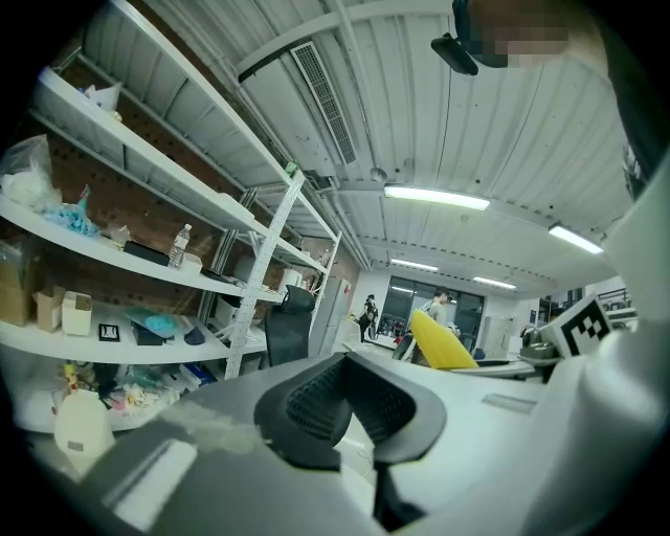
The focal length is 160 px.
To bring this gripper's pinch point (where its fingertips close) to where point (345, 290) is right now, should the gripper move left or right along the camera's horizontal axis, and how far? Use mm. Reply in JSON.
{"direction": "right", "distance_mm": 112}

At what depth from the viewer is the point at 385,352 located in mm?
3928

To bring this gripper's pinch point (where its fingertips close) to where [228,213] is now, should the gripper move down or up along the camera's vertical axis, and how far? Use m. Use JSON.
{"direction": "up", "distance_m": 0.357}

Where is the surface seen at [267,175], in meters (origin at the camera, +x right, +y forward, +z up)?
(-0.540, 1.024, 0.719)

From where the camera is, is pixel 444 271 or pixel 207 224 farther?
pixel 444 271

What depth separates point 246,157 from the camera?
0.858m

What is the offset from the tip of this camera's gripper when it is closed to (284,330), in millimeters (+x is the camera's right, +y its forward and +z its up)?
(-337, 775, -305)

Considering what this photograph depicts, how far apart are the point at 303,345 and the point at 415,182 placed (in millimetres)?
2234

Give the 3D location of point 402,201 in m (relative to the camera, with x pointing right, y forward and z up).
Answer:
(0.972, 2.216, 1.062)

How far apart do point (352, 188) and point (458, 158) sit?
1.369m

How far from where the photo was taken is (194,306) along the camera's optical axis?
1.079 metres

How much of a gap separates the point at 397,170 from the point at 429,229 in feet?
4.648

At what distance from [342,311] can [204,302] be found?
6.986ft

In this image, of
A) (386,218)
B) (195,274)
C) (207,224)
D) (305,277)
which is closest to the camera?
(195,274)

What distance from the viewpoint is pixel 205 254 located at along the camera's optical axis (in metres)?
1.127

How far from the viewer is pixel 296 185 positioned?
110.3 cm

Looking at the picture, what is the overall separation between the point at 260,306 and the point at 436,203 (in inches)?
109.18

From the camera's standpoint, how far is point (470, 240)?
239.7cm

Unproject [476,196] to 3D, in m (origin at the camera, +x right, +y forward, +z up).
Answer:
(1.404, 1.218, 0.760)

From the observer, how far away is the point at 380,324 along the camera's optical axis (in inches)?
185.28

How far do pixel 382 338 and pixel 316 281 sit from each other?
3.309 meters

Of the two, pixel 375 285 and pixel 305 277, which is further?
pixel 375 285

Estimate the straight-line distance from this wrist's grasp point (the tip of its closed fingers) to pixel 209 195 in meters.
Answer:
0.880

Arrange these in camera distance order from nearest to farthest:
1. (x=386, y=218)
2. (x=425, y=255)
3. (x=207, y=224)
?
(x=207, y=224)
(x=386, y=218)
(x=425, y=255)

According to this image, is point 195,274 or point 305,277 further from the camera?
point 305,277

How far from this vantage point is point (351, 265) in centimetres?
451.5

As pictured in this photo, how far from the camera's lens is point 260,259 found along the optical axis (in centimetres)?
96.4
